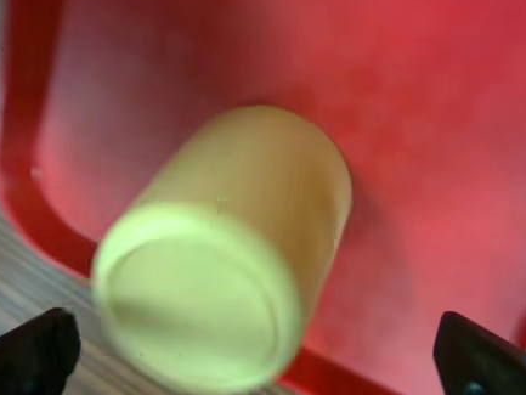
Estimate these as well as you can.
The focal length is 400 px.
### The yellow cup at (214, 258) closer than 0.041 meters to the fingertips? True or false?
true

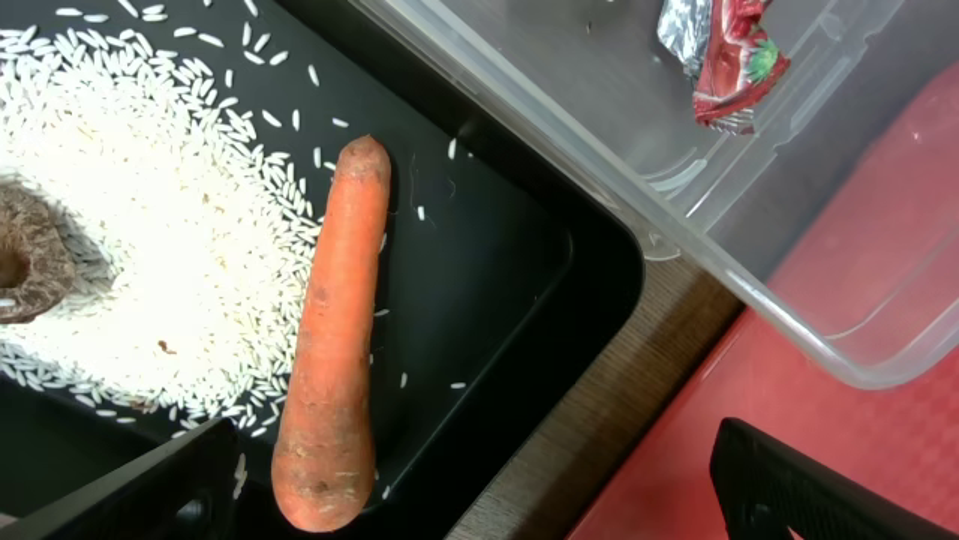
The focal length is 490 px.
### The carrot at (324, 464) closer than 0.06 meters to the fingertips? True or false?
false

